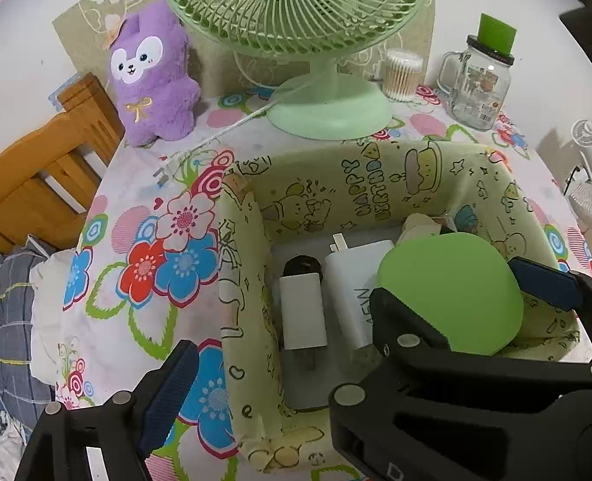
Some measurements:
The distance between the lens and pixel <378, 380> is 6.2 centimetres.
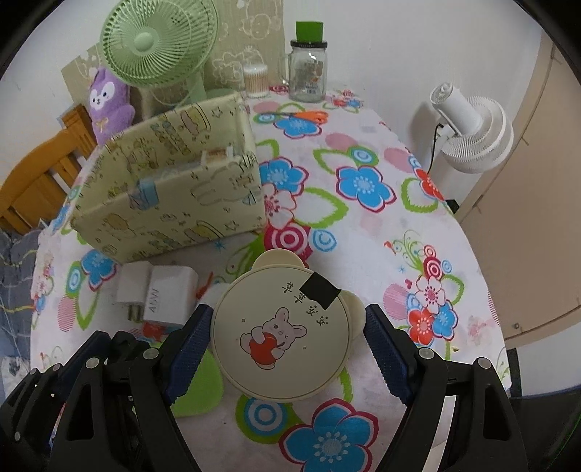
The distance between the lens and pixel <211, 419> is 14.7 centimetres.
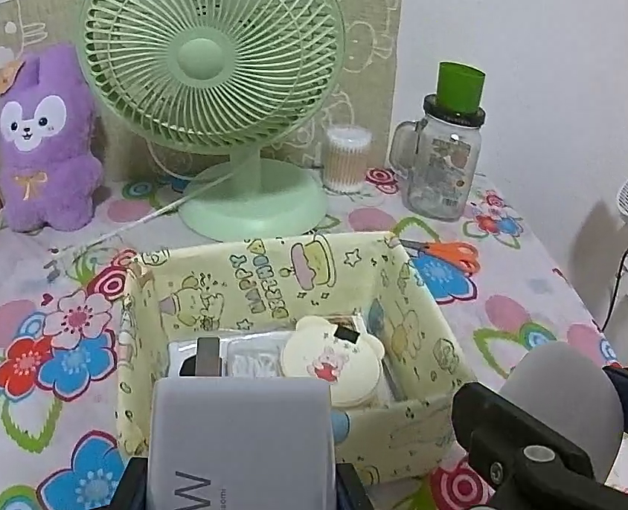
The distance between the lens and pixel <106, 4> is 29.5 centimetres.
